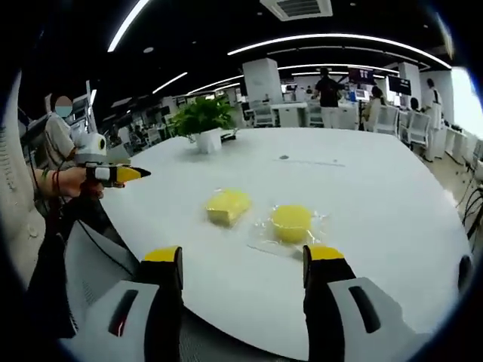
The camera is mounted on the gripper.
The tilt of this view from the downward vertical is 62 deg.
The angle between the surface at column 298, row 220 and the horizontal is 5 deg.
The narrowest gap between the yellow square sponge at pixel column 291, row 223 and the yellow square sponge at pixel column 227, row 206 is 9.0 centimetres.
